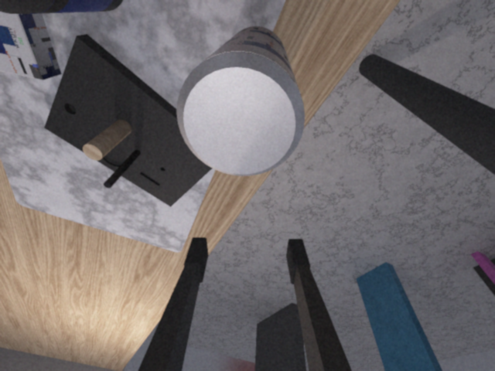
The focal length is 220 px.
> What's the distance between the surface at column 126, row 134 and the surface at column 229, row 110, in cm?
17.8 cm
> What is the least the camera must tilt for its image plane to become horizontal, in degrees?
39 degrees
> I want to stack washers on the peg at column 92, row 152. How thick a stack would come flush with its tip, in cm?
5.1 cm
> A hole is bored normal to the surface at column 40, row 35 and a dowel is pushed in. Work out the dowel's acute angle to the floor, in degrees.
0 degrees
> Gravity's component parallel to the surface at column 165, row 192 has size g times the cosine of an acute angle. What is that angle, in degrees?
90 degrees
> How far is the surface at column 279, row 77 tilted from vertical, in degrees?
45 degrees
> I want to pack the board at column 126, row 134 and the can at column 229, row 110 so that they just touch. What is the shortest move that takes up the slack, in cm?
5.9 cm
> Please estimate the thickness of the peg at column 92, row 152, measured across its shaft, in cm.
1.6 cm
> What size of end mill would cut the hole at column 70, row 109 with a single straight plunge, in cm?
1.1 cm
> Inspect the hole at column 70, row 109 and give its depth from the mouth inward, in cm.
0.6 cm
